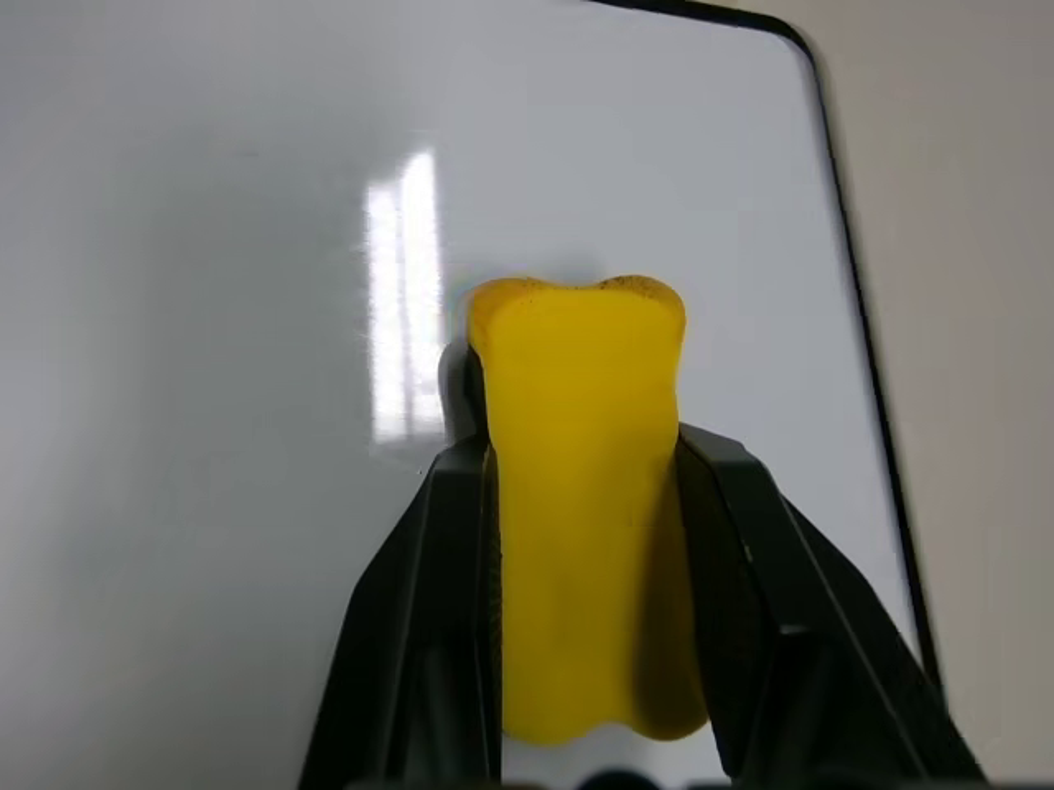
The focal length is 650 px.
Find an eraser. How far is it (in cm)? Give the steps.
Position in the image: (580, 492)
Endpoints: (575, 286), (599, 727)
Apparent size = √((599 - 575)² + (727 - 286)²) = 442 px
True size ≈ 6.1 cm
Depth = focal length × true size / apparent size = 650 × 6.1 / 442 = 9.0 cm
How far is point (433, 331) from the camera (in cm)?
12.0
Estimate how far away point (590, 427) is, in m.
0.093
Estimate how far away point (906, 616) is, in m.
0.125
